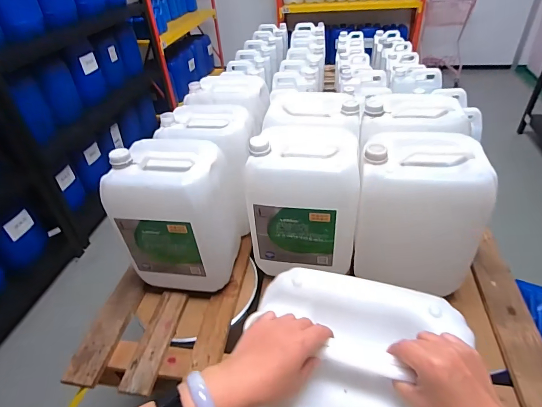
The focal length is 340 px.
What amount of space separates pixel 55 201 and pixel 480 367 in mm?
2216

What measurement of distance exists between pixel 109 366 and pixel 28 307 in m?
1.417

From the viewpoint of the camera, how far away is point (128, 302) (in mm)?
1029

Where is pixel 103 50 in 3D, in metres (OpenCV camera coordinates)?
(-1.183, -1.082, 2.429)

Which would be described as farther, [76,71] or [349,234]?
[76,71]

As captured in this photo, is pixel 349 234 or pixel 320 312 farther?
pixel 349 234

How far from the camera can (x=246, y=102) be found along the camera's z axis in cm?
110.4

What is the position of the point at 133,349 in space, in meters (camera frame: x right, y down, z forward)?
(-0.374, 0.395, 0.933)

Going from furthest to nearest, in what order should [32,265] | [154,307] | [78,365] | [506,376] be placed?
[32,265] > [154,307] > [78,365] > [506,376]

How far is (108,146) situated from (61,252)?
34.16 inches

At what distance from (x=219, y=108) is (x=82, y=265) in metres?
1.679

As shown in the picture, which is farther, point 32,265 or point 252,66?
point 32,265

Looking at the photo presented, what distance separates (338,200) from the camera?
819 mm

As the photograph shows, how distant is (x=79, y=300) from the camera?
219.2 centimetres

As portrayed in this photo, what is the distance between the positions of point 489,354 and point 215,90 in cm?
110.2

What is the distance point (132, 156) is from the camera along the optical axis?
34.79 inches

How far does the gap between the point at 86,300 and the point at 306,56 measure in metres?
2.003

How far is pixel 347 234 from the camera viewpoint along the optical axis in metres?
0.868

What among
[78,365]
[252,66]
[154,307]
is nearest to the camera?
[78,365]

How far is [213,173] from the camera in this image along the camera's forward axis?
84.8cm

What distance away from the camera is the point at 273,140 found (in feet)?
2.883

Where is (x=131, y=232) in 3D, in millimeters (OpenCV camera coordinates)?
(-355, 75, 876)

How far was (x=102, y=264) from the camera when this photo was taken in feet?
7.610
